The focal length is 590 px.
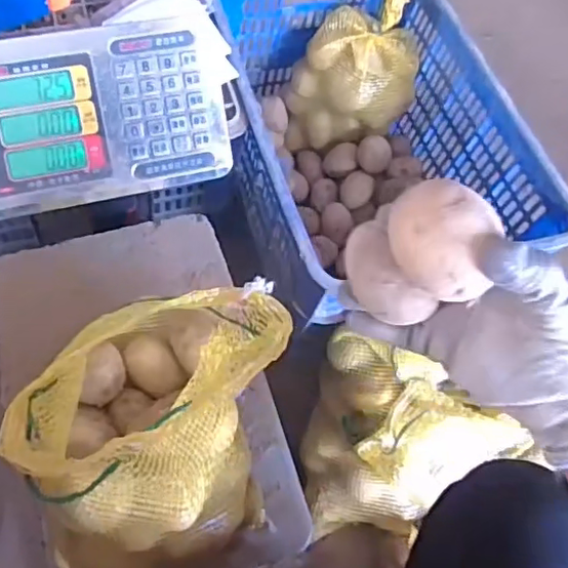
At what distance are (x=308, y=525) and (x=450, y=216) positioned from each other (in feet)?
1.750

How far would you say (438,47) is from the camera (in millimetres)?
915

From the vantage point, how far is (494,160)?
0.854m

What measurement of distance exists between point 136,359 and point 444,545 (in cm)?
30.0

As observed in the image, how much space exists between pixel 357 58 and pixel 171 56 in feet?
1.463

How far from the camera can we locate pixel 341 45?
911mm

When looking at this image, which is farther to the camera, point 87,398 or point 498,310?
point 87,398

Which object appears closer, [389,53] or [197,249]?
[197,249]

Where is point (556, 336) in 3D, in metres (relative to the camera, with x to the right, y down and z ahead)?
(0.130, 0.023, 0.308)

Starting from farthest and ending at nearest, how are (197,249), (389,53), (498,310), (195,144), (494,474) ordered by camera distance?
(389,53)
(197,249)
(195,144)
(494,474)
(498,310)

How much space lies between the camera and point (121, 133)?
0.550 metres

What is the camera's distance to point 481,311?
0.346m

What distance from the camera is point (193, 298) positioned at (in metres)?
0.466

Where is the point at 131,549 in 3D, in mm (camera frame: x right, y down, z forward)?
(-132, 222, 518)

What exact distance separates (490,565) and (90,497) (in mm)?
298

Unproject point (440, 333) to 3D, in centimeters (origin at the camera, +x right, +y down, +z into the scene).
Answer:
(9.2, 2.7, 37.5)

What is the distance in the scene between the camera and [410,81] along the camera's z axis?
0.962 m

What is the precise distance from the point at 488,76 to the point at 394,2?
7.36 inches

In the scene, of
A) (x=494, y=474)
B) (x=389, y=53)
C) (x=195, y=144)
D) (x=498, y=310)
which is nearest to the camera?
(x=498, y=310)

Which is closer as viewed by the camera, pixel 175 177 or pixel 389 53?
pixel 175 177

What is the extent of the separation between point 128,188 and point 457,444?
0.457 metres

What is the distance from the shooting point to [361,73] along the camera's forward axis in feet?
2.908

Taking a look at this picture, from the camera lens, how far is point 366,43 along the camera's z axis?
2.977 ft
